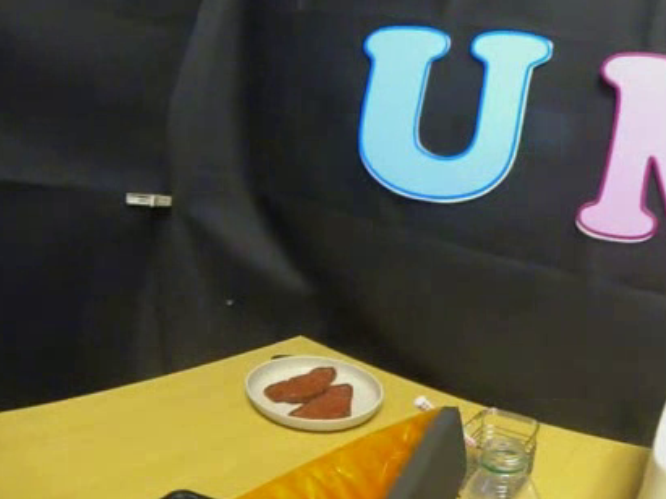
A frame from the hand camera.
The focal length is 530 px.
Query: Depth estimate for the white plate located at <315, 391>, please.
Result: 0.765 m
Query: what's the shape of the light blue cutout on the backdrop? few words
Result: a capital letter U
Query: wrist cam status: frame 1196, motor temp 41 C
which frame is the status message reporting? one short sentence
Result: It's reporting frame 1196.
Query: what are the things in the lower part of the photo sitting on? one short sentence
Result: They're on a light yellow-brown tabletop.
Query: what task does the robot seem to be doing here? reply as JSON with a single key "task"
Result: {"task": "unclear, possibly handling the reddish-brown pieces on the plate"}
